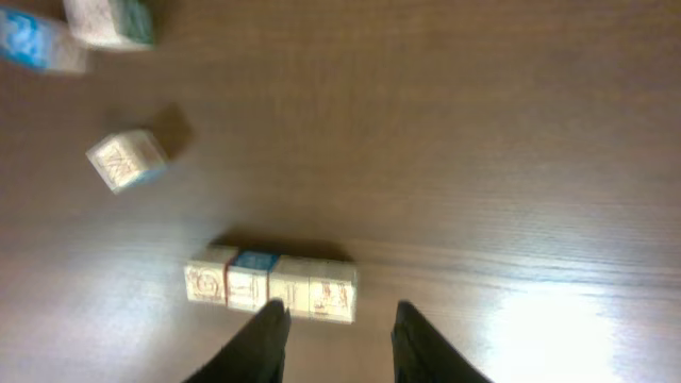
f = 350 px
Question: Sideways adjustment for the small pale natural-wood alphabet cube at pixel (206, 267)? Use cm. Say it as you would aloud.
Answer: Left ten centimetres

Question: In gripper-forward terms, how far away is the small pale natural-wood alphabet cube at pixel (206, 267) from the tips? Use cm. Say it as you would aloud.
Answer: Fourteen centimetres

